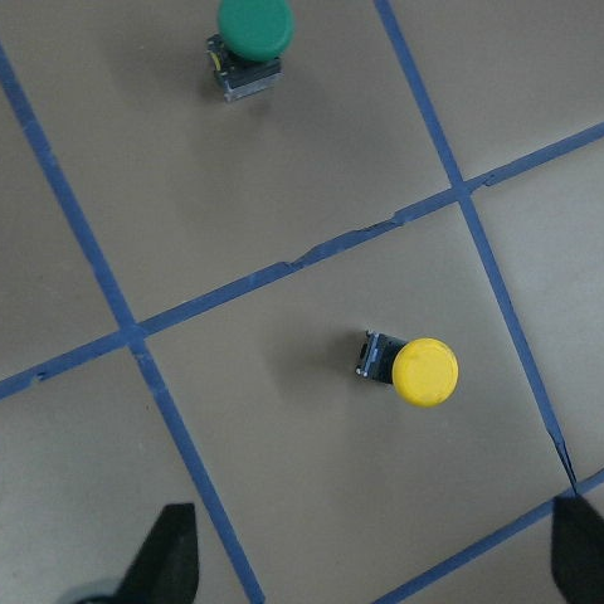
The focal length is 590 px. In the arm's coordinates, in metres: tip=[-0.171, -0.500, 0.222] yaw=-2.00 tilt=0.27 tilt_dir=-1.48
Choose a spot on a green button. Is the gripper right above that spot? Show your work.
Green button: at (256, 28)
Going straight down, the gripper lands at: (266, 400)
Offset right in the picture ≈ -0.012 m
Offset up in the picture ≈ 0.199 m
Picture right, in the arm's axes = (cos(yaw), sin(yaw)) = (cos(-2.00), sin(-2.00)) = (-0.416, -0.909)
Picture up, in the arm's axes = (-sin(yaw), cos(yaw)) = (0.909, -0.416)
Move = offset right × picture right + offset up × picture up = -0.012 × (-0.416, -0.909) + 0.199 × (0.909, -0.416) = (0.186, -0.072) m
New position = tip + move = (-0.171, -0.500) + (0.186, -0.072) = (0.015, -0.572) m
Distance to move = √(0.186² + (-0.072)²) = 0.199 m
Lined up (within 0.02 m)? 0.199 ≥ 0.02, so no
